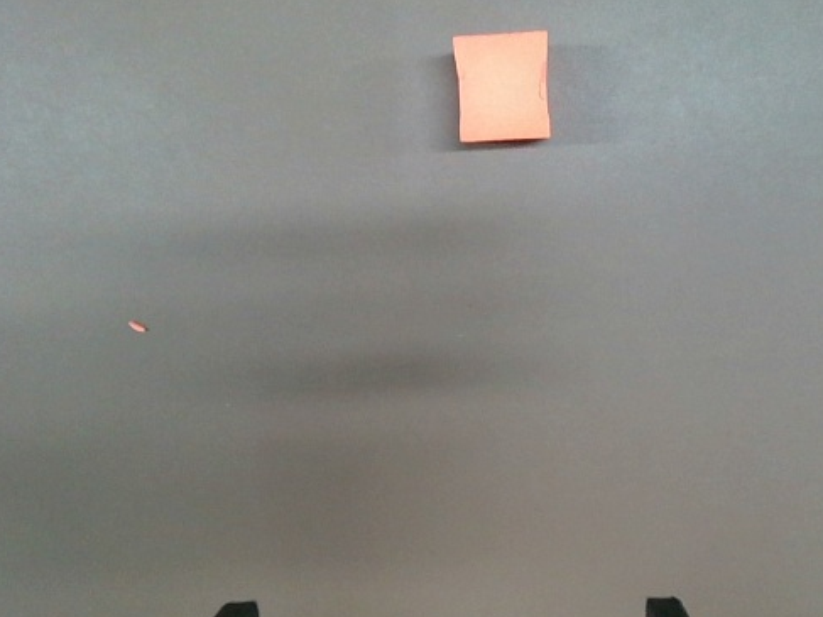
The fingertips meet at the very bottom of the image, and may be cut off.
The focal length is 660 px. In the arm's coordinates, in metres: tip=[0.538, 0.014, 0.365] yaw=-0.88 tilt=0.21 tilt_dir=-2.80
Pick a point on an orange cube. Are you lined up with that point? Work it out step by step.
Orange cube: at (504, 88)
Spot straight below the gripper: (513, 303)
Error right in the image ~ -0.004 m
Error up in the image ~ 0.150 m
Image right, in the arm's axes = (cos(yaw), sin(yaw)) = (cos(-0.88), sin(-0.88)) = (0.637, -0.771)
Image up, in the arm's axes = (-sin(yaw), cos(yaw)) = (0.771, 0.637)
Move = error right * image right + error up * image up = -0.004 * (0.637, -0.771) + 0.150 * (0.771, 0.637) = (0.113, 0.099) m
Target = tip + move = (0.538, 0.014) + (0.113, 0.099) = (0.651, 0.113) m
Length of the move = sqrt(0.113**2 + 0.099**2) = 0.150 m
Lined up (within 0.02 m)? 0.150 >= 0.02, so no
